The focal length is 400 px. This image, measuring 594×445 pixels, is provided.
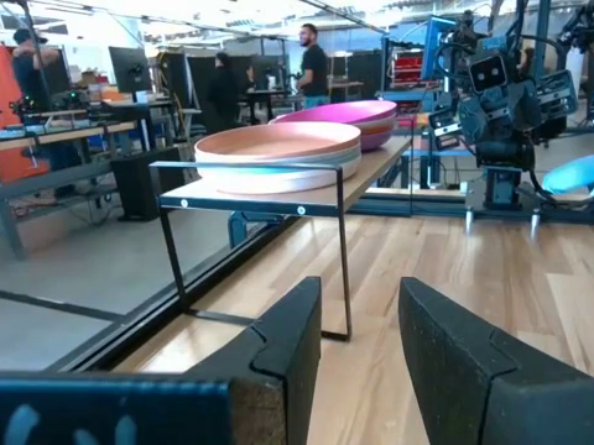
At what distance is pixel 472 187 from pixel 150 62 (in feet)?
14.04

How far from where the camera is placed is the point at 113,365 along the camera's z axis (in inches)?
15.77

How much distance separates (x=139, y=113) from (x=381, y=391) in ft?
14.22

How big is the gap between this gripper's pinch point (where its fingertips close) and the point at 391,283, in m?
0.42

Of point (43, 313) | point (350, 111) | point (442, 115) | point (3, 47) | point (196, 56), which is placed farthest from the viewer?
point (196, 56)

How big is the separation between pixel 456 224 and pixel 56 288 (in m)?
2.74

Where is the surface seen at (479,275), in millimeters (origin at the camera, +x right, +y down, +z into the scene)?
(238, 69, 504)

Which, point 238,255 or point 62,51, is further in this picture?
point 62,51

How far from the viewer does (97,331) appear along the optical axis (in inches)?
83.90

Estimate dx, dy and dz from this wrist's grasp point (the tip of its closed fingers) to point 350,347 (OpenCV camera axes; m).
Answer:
(0.035, 0.104, 0.284)

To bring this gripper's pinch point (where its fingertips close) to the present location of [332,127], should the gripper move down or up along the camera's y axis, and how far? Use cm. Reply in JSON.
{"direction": "up", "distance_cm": 14.1}

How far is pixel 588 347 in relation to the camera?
13.83 inches

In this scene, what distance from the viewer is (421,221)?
0.71m

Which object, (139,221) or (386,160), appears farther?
(139,221)

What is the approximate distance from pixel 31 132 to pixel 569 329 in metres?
3.78

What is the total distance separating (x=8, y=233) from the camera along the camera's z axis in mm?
3207

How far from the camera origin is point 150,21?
4.38m

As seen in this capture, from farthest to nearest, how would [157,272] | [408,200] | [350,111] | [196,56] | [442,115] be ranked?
[196,56], [157,272], [408,200], [350,111], [442,115]

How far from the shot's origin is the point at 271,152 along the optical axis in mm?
503

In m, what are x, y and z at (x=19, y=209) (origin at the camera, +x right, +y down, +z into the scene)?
(-2.296, -0.107, 3.484)

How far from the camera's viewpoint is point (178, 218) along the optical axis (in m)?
3.90

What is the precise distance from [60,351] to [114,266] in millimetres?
1009

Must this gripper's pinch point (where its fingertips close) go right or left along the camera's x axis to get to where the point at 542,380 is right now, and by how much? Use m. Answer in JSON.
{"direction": "right", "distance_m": 0.016}

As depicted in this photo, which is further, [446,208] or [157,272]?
[157,272]

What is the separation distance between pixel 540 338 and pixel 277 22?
4598 millimetres

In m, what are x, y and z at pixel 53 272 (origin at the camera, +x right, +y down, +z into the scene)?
(-1.701, 0.353, 2.931)

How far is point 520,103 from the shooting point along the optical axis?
482mm
